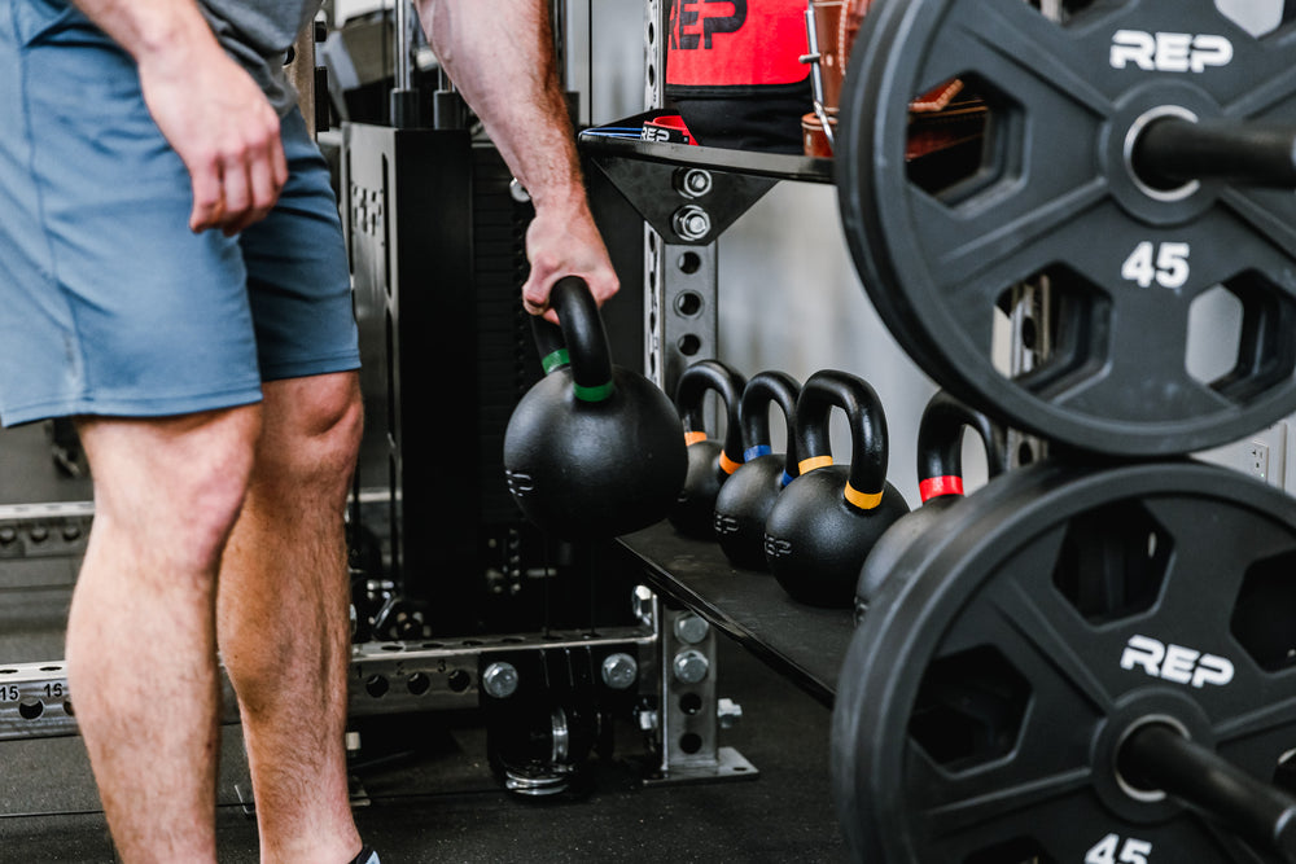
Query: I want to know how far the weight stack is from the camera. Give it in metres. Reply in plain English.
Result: 3.0 metres or so.
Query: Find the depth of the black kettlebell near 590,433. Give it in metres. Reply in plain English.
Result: Roughly 2.4 metres.
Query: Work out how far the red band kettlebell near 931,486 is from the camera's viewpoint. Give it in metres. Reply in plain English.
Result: That's 2.2 metres.
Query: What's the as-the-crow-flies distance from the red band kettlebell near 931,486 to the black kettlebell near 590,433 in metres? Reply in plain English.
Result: Straight line: 0.4 metres.
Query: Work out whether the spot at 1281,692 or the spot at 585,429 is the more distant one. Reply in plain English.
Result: It's the spot at 585,429.
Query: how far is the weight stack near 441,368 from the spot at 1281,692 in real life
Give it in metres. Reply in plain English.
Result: I get 1.5 metres.
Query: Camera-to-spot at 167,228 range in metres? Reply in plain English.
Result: Close to 2.0 metres.
